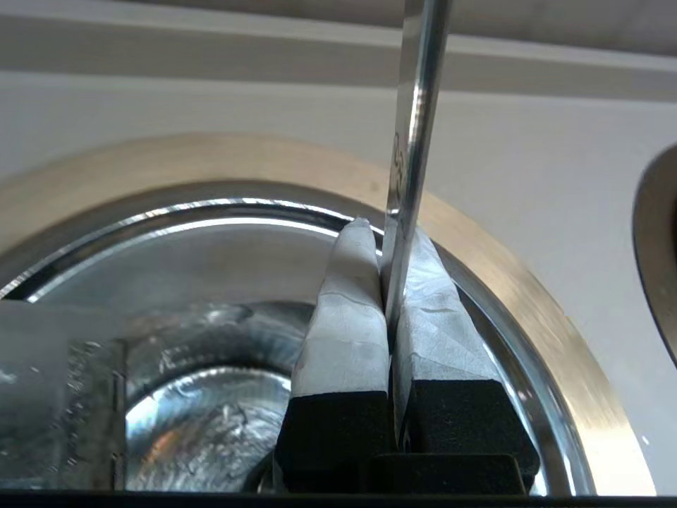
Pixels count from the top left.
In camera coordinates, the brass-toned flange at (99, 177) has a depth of 19.4 centimetres.
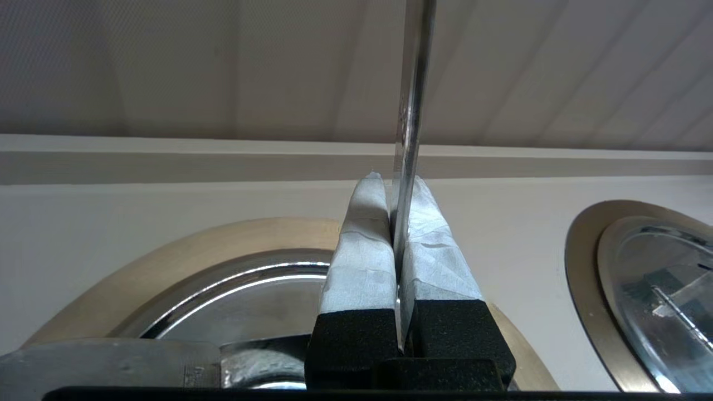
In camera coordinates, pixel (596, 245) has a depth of 35.1 centimetres.
